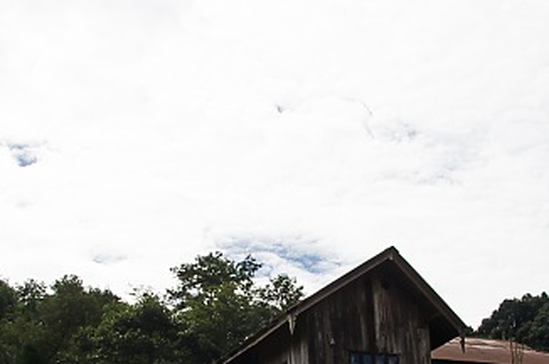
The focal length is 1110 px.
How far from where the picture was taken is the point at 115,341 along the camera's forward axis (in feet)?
167

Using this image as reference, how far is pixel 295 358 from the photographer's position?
110ft

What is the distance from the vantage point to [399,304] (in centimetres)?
3444

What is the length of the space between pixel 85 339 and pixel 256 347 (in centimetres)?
2025

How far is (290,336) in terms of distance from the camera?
3398cm

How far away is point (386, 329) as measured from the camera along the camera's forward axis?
3399 cm

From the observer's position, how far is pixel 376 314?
34.0 metres

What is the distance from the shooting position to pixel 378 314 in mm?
34026

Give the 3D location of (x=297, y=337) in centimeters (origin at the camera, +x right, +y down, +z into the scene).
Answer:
(69, 473, 3349)

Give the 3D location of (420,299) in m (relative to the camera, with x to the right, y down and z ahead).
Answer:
(4.45, 3.62, 34.48)

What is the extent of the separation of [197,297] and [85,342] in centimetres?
691

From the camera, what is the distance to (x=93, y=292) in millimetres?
72667

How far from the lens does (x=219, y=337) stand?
5319cm

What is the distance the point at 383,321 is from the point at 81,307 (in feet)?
131

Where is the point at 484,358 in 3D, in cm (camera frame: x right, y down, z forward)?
(695, 589, 3741)
